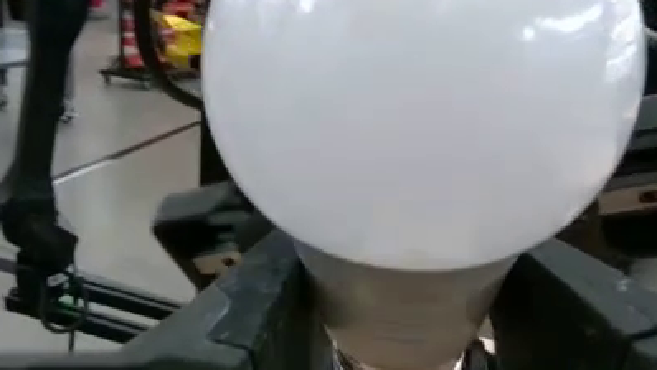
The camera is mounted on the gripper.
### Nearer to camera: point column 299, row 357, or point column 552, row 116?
Point column 552, row 116 sits closer.

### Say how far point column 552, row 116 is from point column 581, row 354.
Looks like 3.2 cm.

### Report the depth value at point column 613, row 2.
About 5.9 cm.

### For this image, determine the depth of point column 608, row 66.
5.9 cm from the camera.

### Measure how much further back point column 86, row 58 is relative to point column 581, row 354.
455.2 cm behind.

